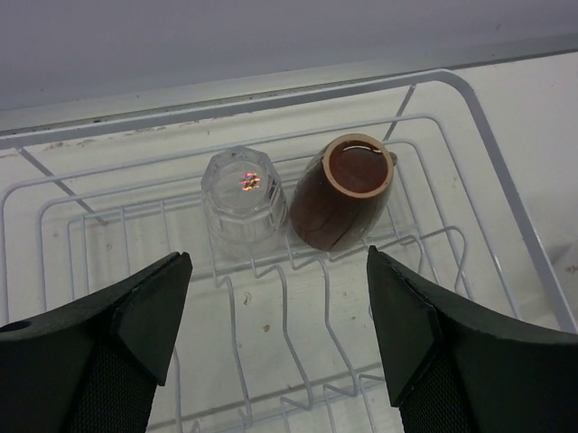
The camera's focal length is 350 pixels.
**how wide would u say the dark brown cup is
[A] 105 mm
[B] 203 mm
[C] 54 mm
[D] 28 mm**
C

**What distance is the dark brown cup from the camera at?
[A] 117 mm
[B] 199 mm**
B

